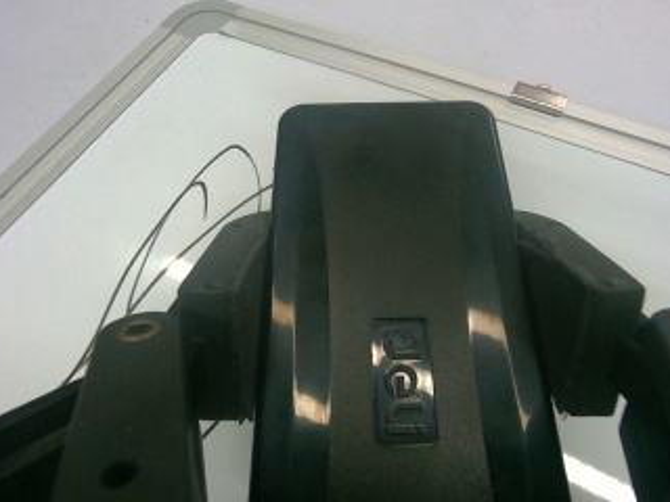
Seen from the camera, the spot at [541, 446] lies at a depth of 6.6cm.
The spot at [363, 480] sits 6.4cm from the camera.
Weighing the spot at [93, 124] against the spot at [478, 459] for camera distance, the nearer is the spot at [478, 459].
The real-world distance between the spot at [478, 459] and the spot at [541, 446] is approximately 1.0cm.
Of the spot at [455, 406] and the spot at [476, 116], nearest the camera position is the spot at [455, 406].
